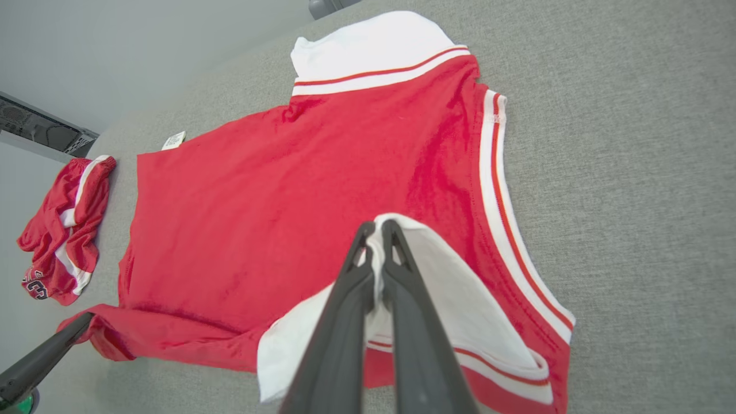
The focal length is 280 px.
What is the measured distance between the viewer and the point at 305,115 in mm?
270

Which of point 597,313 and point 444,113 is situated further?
point 444,113

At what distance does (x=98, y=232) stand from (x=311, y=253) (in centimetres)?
37.1

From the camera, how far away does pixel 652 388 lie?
0.457ft

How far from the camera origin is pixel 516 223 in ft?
0.590

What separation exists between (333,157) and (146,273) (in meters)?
0.243

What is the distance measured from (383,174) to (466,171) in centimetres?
6.2

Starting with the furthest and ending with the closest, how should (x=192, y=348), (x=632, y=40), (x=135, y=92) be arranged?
(x=135, y=92) → (x=192, y=348) → (x=632, y=40)

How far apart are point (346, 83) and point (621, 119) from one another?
203mm

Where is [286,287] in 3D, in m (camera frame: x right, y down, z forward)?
(-0.066, 0.066, 0.230)

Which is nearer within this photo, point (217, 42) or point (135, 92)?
point (217, 42)

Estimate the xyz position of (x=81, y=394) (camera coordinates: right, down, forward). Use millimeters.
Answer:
(-357, 235, 331)

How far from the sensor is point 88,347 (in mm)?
334

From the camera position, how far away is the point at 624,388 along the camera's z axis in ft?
0.473

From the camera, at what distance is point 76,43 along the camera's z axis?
25.58 inches

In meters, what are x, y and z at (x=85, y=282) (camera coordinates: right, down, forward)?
(-0.375, 0.101, 0.362)

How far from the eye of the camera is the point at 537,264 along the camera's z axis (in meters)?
0.171

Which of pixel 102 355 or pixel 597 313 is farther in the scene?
pixel 102 355

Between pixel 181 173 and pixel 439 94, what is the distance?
0.971ft

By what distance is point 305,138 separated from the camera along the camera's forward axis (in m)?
0.264

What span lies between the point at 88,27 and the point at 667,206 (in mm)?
1021

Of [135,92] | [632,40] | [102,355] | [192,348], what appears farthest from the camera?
[135,92]

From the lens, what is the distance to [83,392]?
12.99 inches
